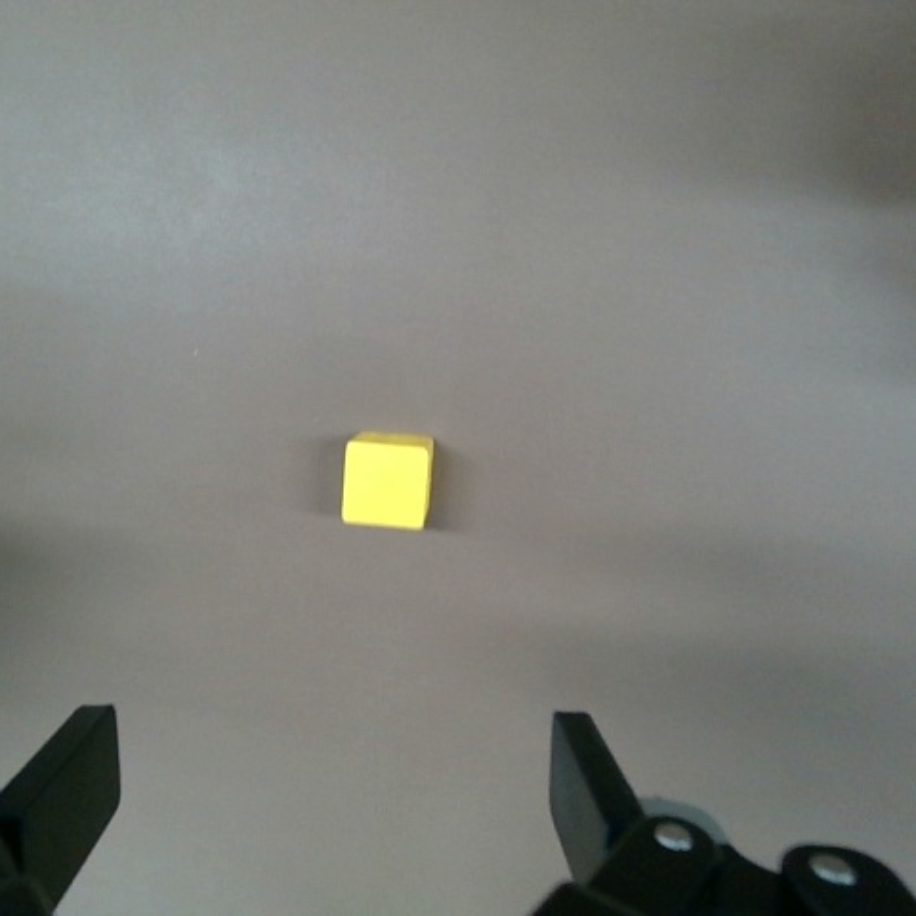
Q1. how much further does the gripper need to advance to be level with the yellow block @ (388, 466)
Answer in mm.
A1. 270

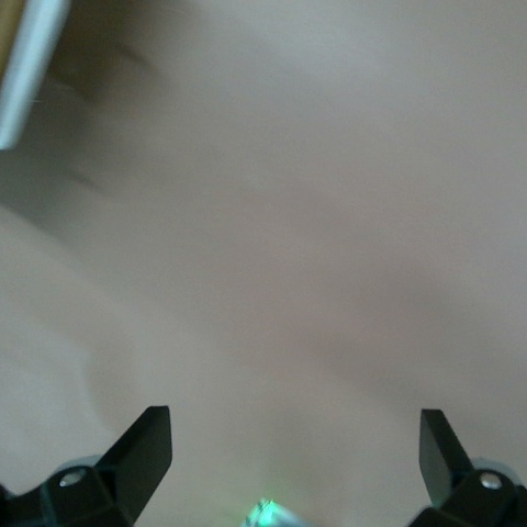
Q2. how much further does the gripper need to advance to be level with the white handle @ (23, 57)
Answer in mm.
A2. 221

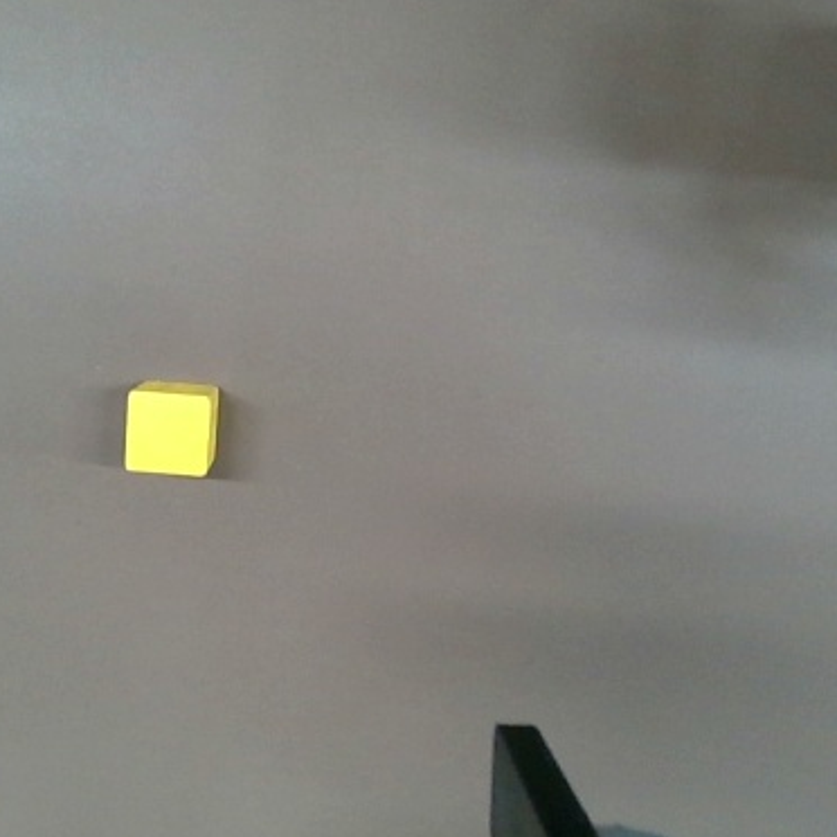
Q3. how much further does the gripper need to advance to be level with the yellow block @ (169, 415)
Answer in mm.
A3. 354

